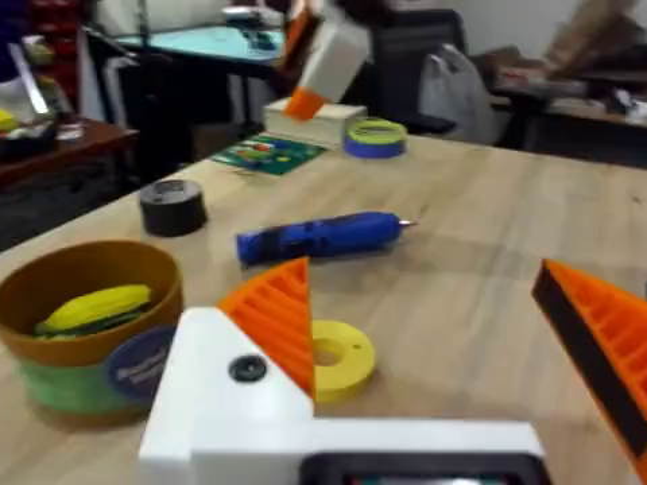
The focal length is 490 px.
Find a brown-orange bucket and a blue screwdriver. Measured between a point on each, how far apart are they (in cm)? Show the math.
Brown-orange bucket: pixel (86, 353), depth ≈ 32.7 cm
Blue screwdriver: pixel (320, 236), depth ≈ 57.8 cm
Offset in the image plane ≈ 18.1 cm
Depth offset = 57.8 - 32.7 = 25.1 cm
Straight-line distance = sqrt(offset in the image plane^2 + depth offset^2) = sqrt(18.1^2 + 25.1^2) = 30.9 cm
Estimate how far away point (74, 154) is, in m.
1.31
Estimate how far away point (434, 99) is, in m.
1.61
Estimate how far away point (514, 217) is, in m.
0.69
